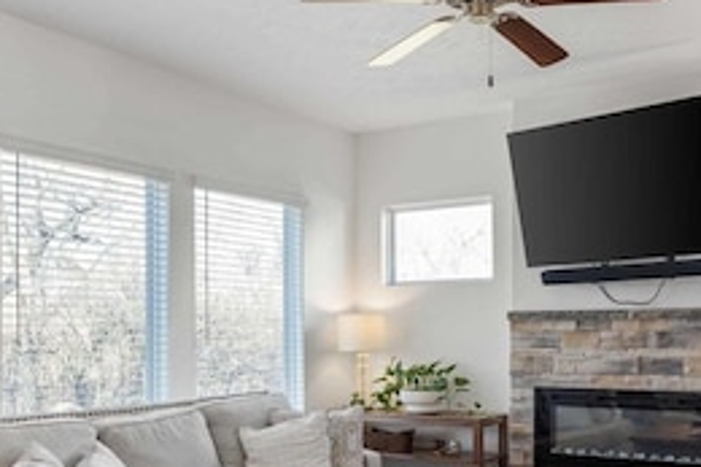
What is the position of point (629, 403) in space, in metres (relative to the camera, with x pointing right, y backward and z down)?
(1.60, -4.63, 0.97)

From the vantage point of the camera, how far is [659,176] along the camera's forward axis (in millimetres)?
4397

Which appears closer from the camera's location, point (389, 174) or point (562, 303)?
point (562, 303)

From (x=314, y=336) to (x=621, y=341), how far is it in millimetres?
2042

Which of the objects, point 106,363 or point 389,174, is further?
point 389,174

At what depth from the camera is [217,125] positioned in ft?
16.6

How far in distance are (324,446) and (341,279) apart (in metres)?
1.99

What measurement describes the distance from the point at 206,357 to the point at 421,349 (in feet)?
5.10

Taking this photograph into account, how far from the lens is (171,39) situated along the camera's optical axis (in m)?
4.23

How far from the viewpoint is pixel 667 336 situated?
456cm

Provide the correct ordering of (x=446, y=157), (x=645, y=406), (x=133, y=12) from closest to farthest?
(x=133, y=12), (x=645, y=406), (x=446, y=157)

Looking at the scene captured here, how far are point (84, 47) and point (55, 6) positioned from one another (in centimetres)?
47

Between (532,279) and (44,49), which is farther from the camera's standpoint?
(532,279)

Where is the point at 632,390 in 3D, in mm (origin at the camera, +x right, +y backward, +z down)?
(1608, -4629, 891)

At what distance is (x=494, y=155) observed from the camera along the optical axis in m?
5.52

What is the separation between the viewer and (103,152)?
172 inches

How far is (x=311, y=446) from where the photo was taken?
4.05 metres

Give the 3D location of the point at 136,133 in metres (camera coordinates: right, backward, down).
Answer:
(-1.10, -4.56, -0.50)

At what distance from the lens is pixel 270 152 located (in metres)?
5.43

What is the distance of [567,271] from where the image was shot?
4891 millimetres

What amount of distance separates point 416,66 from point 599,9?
1.13 m

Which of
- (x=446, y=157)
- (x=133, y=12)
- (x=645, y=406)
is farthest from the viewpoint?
(x=446, y=157)

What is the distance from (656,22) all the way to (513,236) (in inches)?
70.0
